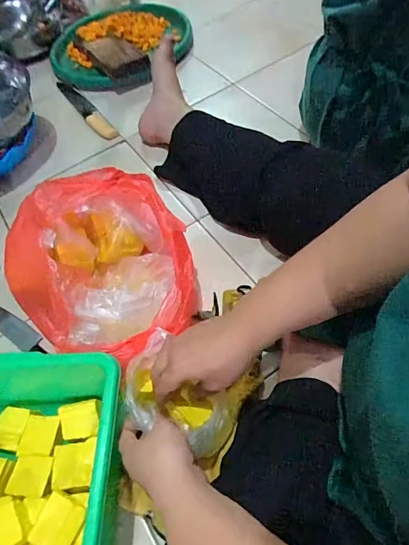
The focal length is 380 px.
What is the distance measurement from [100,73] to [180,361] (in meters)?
0.853

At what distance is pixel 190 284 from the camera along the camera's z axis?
52.9 cm

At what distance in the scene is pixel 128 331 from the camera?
1.677 ft

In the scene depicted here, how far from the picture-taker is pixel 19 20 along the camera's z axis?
1.090 m

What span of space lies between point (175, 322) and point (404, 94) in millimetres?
429

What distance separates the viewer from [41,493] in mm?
456

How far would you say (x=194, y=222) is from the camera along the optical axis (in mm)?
696

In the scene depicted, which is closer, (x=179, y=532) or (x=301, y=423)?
(x=179, y=532)

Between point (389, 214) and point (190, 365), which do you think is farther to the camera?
point (190, 365)

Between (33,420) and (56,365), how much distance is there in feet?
0.366

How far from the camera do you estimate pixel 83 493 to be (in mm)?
454

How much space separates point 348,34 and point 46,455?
26.09 inches

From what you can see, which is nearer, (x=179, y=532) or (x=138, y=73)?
(x=179, y=532)

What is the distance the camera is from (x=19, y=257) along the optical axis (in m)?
0.567

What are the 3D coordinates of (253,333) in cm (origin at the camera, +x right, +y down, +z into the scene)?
(4.9, 6.0, 37.9)

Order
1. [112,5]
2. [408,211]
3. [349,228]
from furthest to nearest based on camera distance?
[112,5]
[349,228]
[408,211]

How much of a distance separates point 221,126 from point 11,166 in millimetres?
485

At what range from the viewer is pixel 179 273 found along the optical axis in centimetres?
52.8

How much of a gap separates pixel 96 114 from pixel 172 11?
411 mm

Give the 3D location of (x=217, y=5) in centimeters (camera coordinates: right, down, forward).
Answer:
(4.3, -88.7, 127.2)

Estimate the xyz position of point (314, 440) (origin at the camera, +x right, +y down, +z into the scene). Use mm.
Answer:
(117, 178, 406)

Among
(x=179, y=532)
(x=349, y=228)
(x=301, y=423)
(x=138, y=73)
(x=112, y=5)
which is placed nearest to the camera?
(x=179, y=532)

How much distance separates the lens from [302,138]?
79.2 cm
